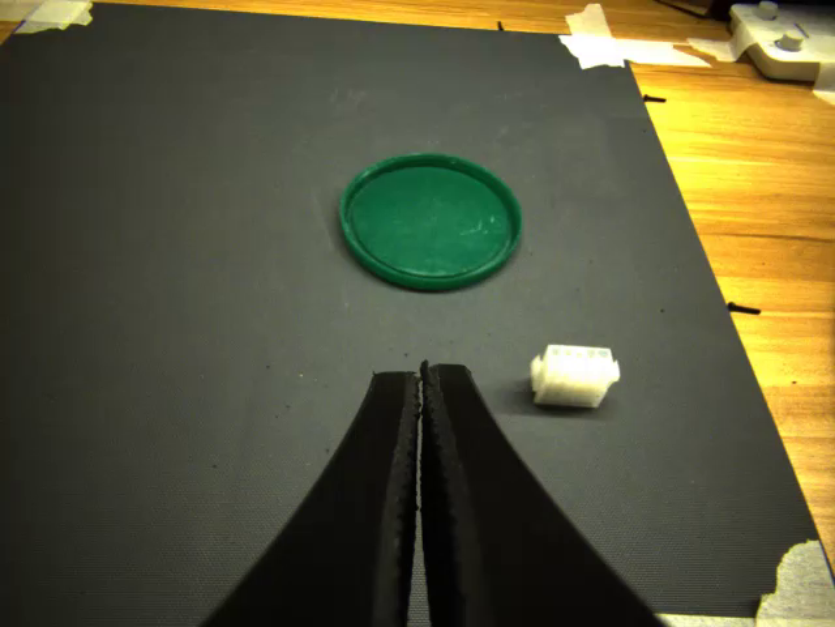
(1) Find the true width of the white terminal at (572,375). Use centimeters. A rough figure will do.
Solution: ~2 cm.
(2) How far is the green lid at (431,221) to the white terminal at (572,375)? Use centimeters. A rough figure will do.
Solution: ~11 cm.
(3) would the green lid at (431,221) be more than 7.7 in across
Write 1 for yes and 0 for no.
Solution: 0
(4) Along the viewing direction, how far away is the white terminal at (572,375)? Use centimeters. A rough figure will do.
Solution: ~30 cm.
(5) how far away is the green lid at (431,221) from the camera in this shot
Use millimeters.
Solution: ~367 mm.
